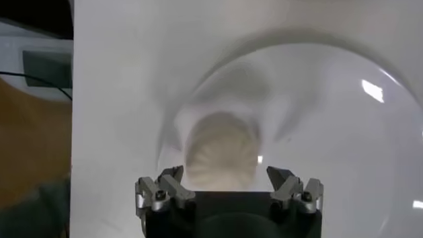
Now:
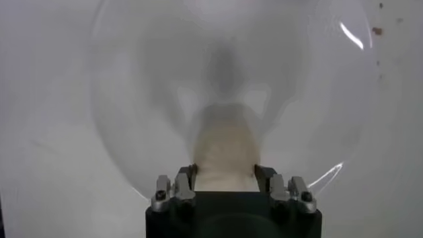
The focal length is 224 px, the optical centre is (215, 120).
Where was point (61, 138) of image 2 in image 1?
[127, 215]
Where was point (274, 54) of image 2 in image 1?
[326, 152]
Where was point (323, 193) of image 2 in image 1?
out of view
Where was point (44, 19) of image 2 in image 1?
[127, 116]
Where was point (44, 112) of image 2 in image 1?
[116, 192]
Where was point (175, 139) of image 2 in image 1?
hidden
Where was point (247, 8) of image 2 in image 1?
[303, 112]
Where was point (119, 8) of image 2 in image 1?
[191, 114]
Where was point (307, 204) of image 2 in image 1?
on the gripper
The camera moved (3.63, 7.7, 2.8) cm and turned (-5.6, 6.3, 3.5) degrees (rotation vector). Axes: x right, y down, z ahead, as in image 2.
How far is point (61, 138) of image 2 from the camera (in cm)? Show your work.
In image 1: (127, 215)
Lens distortion: small
Without the rotation = (127, 215) rotated by (5.6, -6.3, -3.5) degrees = (107, 200)
Disparity in y = 200 - 138 = 62 px
Pixels from centre = 200 - 120 = 80 px
Depth = (focal length * move down - pixels from centre * move ahead) / disparity = (224 * 7.7 - 80 * 2.8) / 62 = (1724.8 - 224) / 62 = 1500.8 / 62 = 24.2 cm
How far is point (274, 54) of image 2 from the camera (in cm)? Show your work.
In image 1: (326, 152)
Lens distortion: small
Without the rotation = (326, 152) rotated by (5.6, -6.3, -3.5) degrees = (297, 123)
Disparity in y = 123 - 54 = 69 px
Pixels from centre = 123 - 120 = 3 px
Depth = (focal length * move down - pixels from centre * move ahead) / disparity = (224 * 7.7 - 3 * 2.8) / 69 = (1724.8 - 8.4) / 69 = 1716.4 / 69 = 24.9 cm
